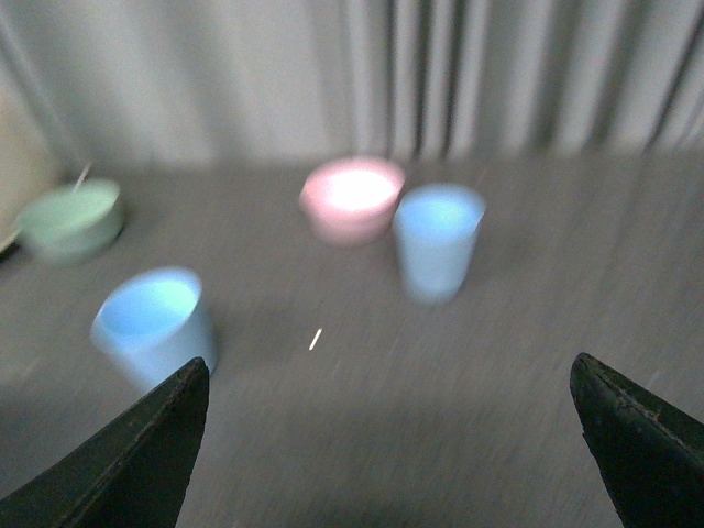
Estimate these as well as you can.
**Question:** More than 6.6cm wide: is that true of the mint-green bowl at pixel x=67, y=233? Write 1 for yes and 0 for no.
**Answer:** 1

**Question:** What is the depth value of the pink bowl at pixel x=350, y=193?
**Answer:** 58.1cm

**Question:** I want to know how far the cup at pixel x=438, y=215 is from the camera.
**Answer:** 43.1cm

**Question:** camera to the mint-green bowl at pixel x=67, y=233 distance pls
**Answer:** 51.5cm

